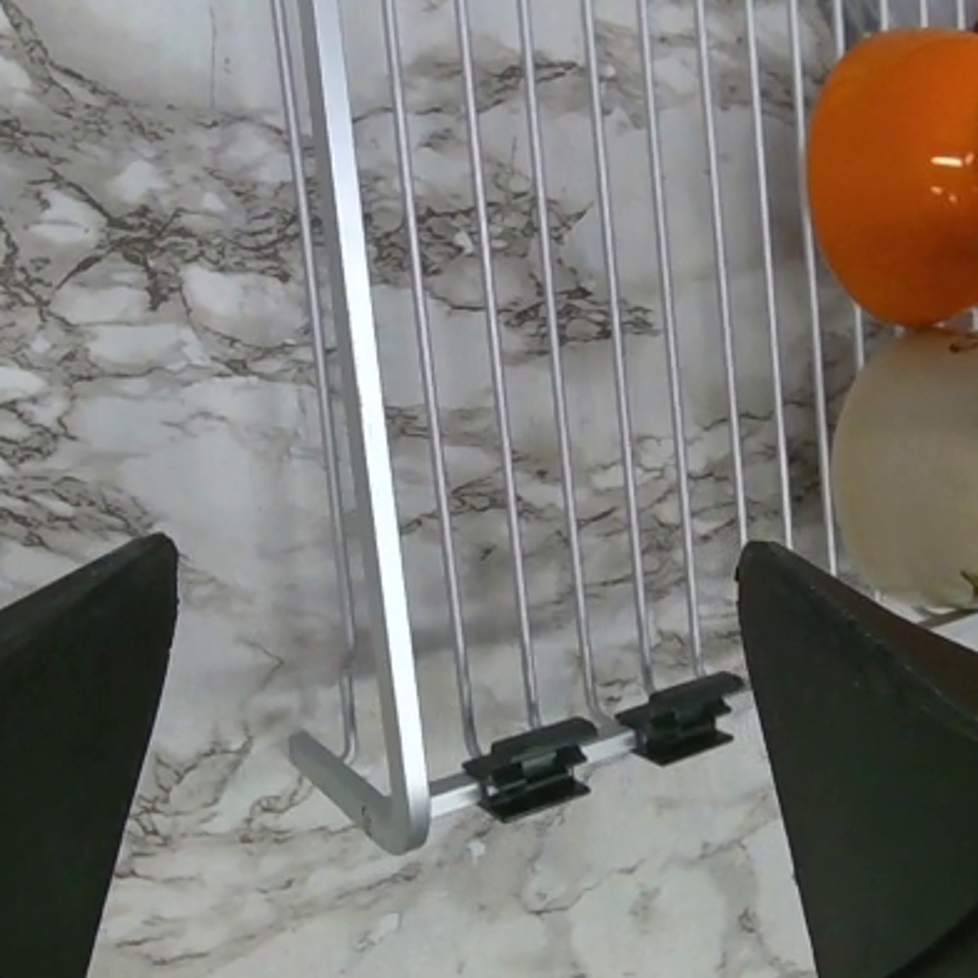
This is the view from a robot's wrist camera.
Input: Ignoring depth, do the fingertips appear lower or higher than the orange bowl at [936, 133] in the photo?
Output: Lower
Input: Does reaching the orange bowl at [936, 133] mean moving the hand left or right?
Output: Right
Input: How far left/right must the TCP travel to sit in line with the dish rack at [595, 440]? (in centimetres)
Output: 4.4 centimetres right
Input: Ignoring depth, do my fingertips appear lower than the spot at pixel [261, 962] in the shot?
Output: No
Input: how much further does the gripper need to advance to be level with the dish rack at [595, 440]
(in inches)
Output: ~6.4 inches
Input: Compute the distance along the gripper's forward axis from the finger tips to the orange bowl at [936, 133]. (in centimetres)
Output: ~21.7 centimetres
